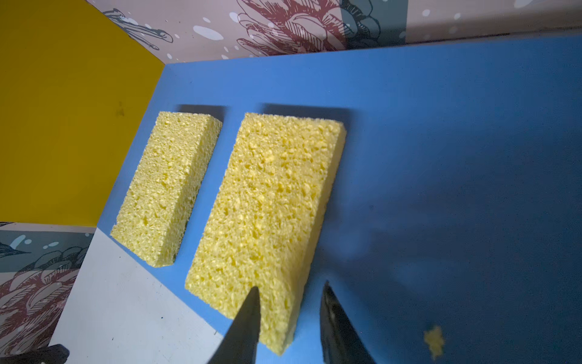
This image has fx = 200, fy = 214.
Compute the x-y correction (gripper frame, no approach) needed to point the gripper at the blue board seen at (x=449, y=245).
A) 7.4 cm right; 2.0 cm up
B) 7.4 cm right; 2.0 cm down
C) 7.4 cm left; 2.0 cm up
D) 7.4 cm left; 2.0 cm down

A

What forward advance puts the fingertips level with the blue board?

1.0 cm.

